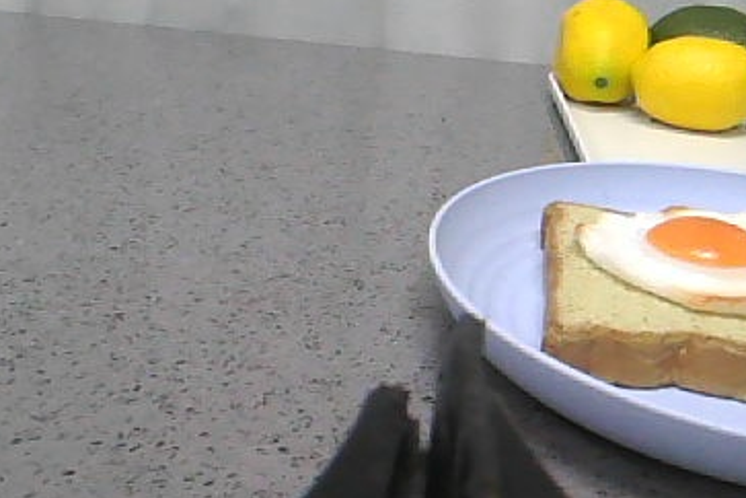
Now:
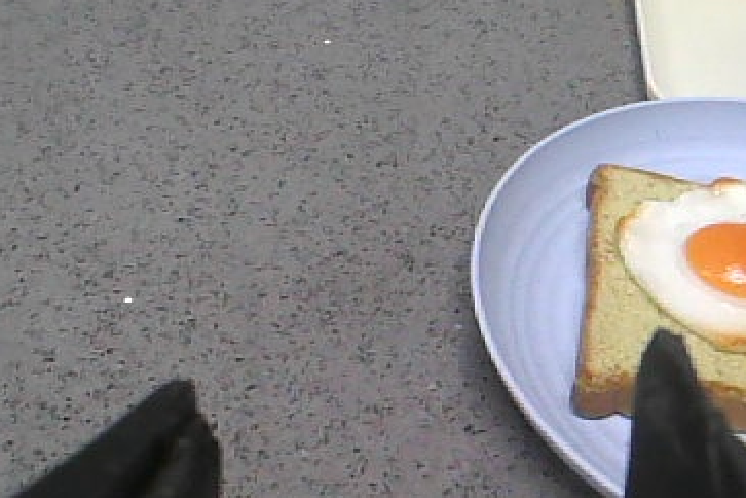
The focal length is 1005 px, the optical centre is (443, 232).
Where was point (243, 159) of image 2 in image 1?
[184, 213]
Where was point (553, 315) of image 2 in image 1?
[515, 315]
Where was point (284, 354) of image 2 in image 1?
[221, 340]
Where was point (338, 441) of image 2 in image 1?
[279, 403]
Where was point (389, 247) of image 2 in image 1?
[337, 274]
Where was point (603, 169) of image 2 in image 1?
[555, 205]
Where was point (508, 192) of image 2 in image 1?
[463, 207]
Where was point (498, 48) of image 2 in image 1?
[443, 162]
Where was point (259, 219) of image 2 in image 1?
[199, 250]
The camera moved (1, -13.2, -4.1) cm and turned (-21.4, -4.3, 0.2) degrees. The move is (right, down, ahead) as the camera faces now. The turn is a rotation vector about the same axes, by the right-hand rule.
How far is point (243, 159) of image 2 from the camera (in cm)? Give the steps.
Match in image 1: (184, 213)
Lens distortion: small
Without the rotation = (184, 213) rotated by (21.4, 4.3, -0.2) degrees = (246, -179)
Disparity in y = -179 - 159 = -338 px
Pixels from centre = -179 - 232 = -411 px
Depth = (focal length * move down - pixels from centre * move ahead) / disparity = (1005 * (-13.2) - (-411) * (-4.1)) / (-338) = (-13266 - 1685.1) / (-338) = -14951.1 / (-338) = 44.2 cm
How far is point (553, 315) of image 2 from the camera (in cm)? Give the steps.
Match in image 1: (515, 315)
Lens distortion: small
Without the rotation = (515, 315) rotated by (21.4, 4.3, -0.2) degrees = (596, -71)
Disparity in y = -71 - 315 = -386 px
Pixels from centre = -71 - 232 = -303 px
Depth = (focal length * move down - pixels from centre * move ahead) / disparity = (1005 * (-13.2) - (-303) * (-4.1)) / (-386) = (-13266 - 1242.3) / (-386) = -14508.3 / (-386) = 37.6 cm
